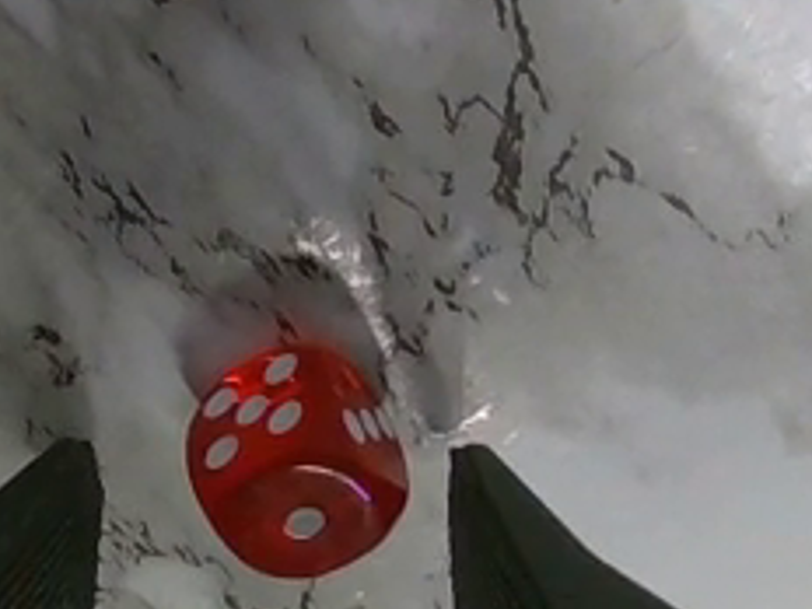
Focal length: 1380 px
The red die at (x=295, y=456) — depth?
0.134 m.
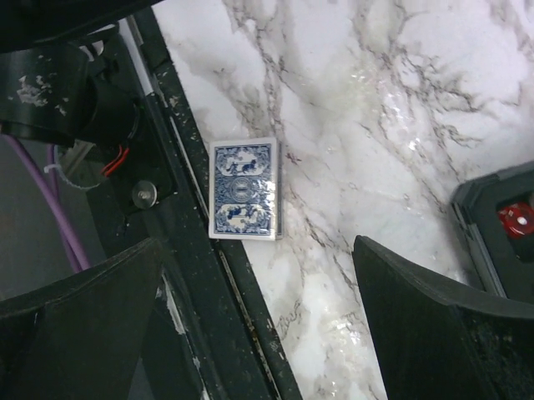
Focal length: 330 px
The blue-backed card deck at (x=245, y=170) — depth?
0.292 m.
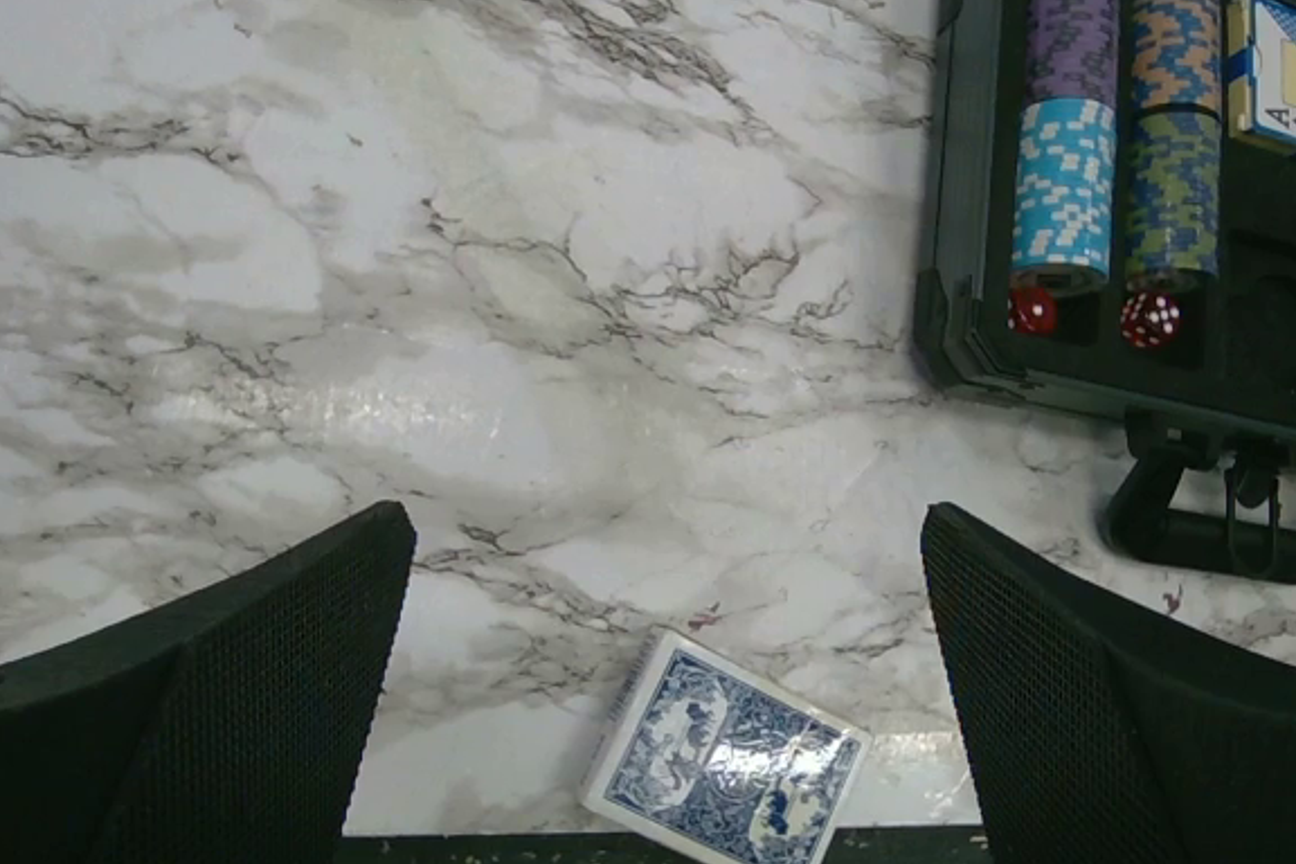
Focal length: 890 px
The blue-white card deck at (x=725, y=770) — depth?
0.308 m.
